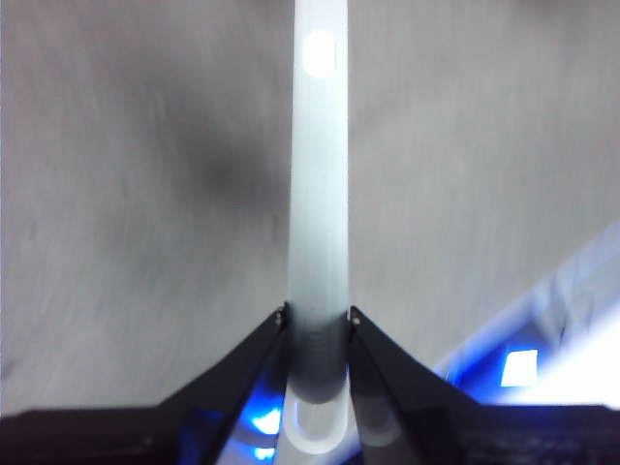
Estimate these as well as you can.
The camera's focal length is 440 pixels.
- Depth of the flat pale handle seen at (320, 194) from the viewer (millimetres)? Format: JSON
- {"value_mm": 115}
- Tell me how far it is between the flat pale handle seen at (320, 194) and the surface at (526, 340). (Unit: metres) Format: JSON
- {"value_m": 0.272}
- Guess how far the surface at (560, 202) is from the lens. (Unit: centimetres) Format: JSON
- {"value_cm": 34.7}
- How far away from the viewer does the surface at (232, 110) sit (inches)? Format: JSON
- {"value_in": 14.1}
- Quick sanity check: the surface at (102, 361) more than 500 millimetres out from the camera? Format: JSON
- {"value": false}
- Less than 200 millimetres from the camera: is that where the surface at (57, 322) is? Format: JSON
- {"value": false}
